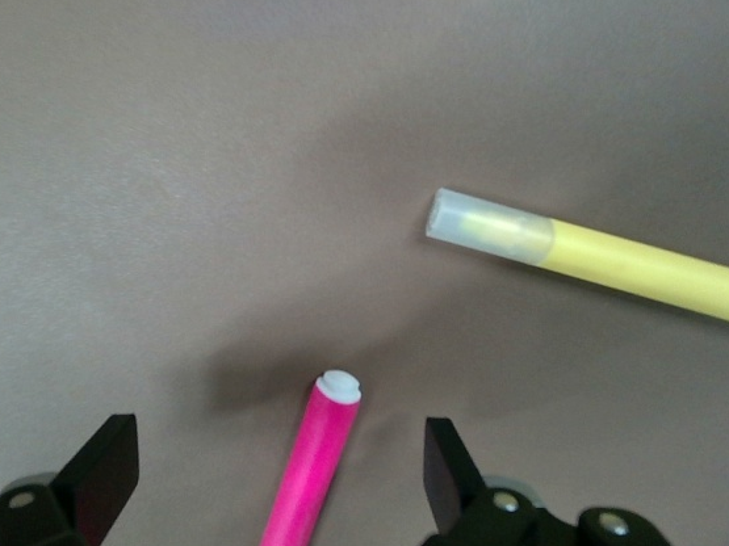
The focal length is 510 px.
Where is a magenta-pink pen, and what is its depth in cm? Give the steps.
Pixel: (313, 467)
Edges: (288, 461), (334, 477)
Apparent size = √((334 - 288)² + (477 - 461)²) = 49 px
Physical size ≈ 1.7 cm
Depth = focal length · physical size / apparent size = 510 · 1.7 / 49 = 17.7 cm
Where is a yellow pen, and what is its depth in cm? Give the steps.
Pixel: (581, 255)
Edges: (579, 279), (593, 229)
Apparent size = √((593 - 579)² + (279 - 229)²) = 52 px
Physical size ≈ 1.6 cm
Depth = focal length · physical size / apparent size = 510 · 1.6 / 52 = 15.7 cm
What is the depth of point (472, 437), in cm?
17.7
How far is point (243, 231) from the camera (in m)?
0.17
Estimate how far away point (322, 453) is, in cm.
16.9
